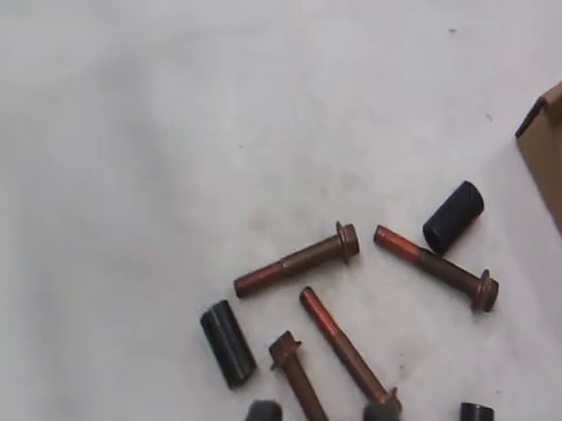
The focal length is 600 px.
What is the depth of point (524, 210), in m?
0.314
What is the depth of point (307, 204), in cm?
32.1
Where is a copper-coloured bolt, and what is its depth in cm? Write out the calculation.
Pixel: (367, 381)
Endpoints: (299, 295), (397, 412)
Apparent span = sqrt((397 - 299)**2 + (412 - 295)**2) = 153 px
Physical span ~ 7.5 cm
Depth = focal length * physical span / apparent span = 600 * 7.5 / 153 = 29.4 cm
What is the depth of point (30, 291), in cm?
31.5
